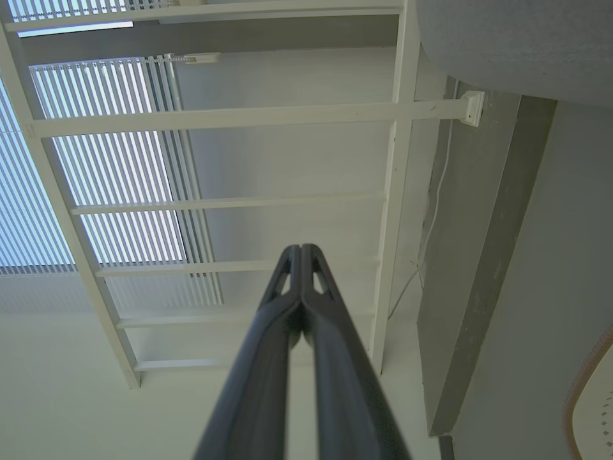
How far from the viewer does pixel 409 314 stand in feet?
3.717

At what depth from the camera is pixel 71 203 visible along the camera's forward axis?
0.774m

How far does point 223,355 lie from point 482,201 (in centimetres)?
90.0

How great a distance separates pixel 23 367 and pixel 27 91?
3.231ft

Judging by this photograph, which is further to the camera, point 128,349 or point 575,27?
point 128,349

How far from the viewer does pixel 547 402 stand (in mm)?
612

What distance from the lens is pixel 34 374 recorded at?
102.6 cm

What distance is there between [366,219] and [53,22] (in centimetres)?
99.7

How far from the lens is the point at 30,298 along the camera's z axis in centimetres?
113.4

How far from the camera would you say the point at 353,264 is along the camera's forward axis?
1168 mm

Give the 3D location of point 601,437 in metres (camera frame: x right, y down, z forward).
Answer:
(0.387, 0.271, 0.400)

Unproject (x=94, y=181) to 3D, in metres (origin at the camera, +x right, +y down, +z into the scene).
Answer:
(-0.623, -0.143, 0.880)

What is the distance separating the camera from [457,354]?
3.036ft

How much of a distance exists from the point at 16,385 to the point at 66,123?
99.8 cm

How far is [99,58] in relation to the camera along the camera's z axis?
2.425 feet

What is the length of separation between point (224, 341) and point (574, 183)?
3.341 ft

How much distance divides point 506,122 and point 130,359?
1.209m

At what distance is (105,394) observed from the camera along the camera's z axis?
100.6cm

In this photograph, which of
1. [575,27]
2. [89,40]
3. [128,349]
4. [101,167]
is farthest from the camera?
[128,349]

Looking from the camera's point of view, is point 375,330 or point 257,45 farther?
point 375,330

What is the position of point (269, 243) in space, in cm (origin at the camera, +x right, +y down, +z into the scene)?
(-13.4, 4.9, 112.8)

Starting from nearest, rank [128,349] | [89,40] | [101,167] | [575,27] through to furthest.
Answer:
[575,27], [89,40], [101,167], [128,349]

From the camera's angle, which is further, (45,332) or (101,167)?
(45,332)
